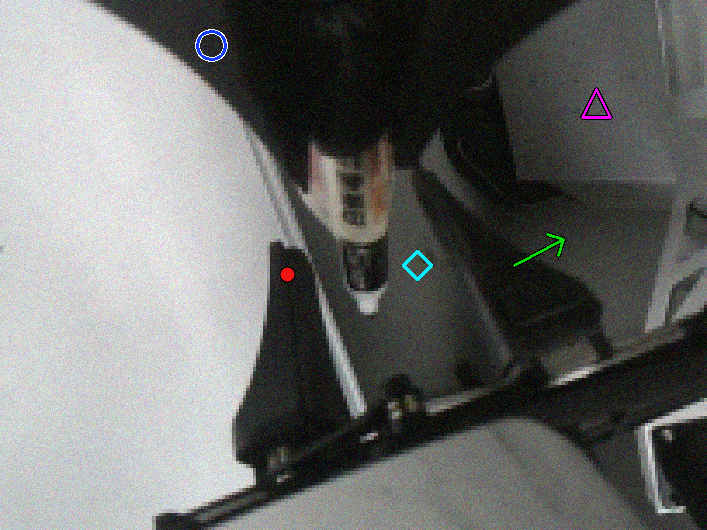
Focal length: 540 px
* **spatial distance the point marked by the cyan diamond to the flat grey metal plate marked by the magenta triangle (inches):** 25.3
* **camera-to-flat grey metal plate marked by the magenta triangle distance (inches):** 25.6
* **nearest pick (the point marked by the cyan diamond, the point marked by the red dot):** point marked by the red dot
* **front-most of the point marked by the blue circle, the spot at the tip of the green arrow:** point marked by the blue circle
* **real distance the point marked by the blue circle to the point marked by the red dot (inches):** 4.6
